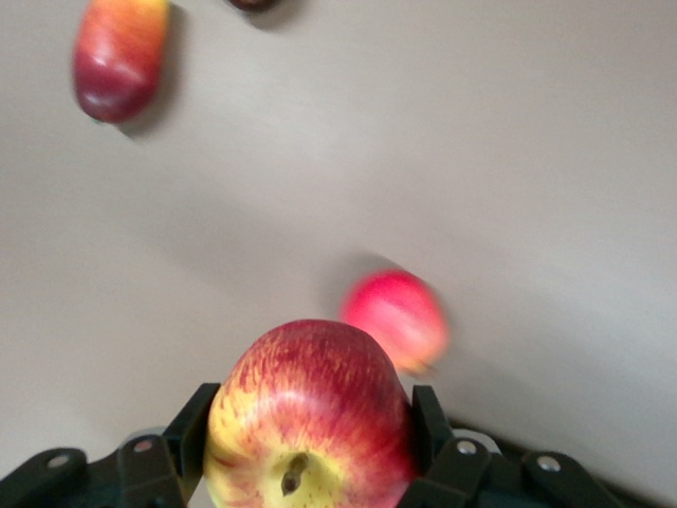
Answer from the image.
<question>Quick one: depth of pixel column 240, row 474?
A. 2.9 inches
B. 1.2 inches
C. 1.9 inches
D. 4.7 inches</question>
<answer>D.</answer>
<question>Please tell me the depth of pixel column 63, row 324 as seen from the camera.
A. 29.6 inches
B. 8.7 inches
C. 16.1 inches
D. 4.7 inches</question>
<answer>C.</answer>
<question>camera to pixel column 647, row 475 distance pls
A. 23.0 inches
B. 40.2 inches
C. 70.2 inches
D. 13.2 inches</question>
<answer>D.</answer>
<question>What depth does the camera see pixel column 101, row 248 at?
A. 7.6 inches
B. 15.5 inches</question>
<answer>B.</answer>
